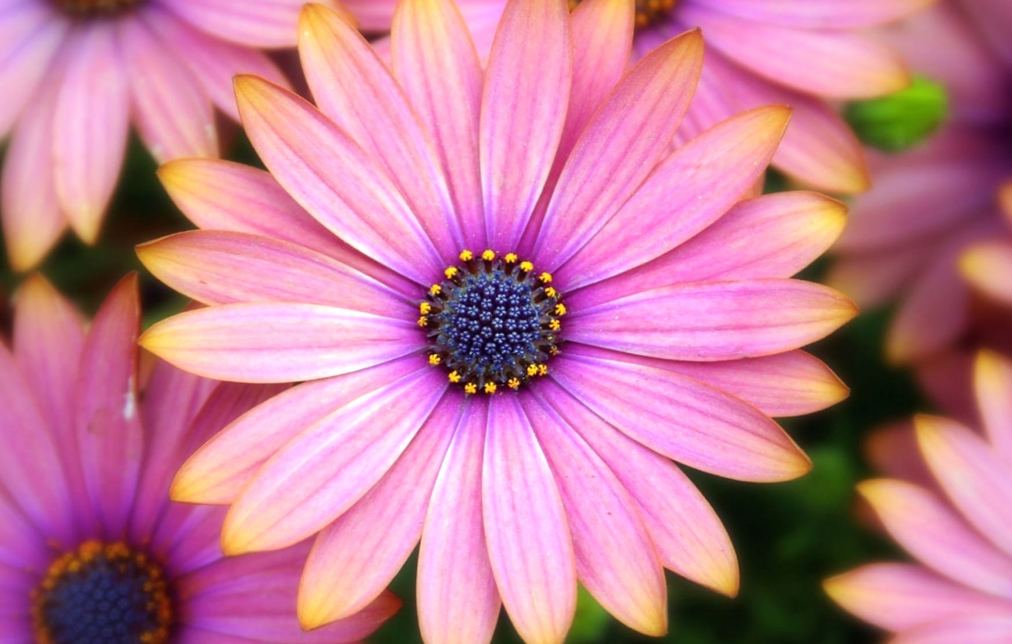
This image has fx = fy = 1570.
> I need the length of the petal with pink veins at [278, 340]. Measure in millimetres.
Measured along its longest side, the petal with pink veins at [278, 340] is about 25 millimetres.
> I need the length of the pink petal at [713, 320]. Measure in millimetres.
Measured along its longest side, the pink petal at [713, 320] is about 26 millimetres.
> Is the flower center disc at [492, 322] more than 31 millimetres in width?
Nope.
